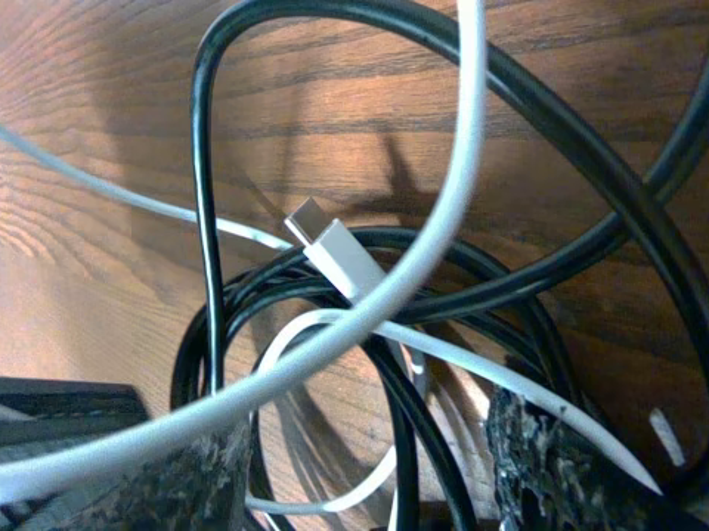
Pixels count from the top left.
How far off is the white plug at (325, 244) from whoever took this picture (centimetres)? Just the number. 9.1
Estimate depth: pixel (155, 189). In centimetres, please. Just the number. 19.1
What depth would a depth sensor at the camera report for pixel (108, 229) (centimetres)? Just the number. 23.9
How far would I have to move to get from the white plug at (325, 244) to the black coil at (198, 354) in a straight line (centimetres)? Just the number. 7.7
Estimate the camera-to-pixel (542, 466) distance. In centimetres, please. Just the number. 6.9
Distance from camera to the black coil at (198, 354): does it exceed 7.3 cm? Yes.
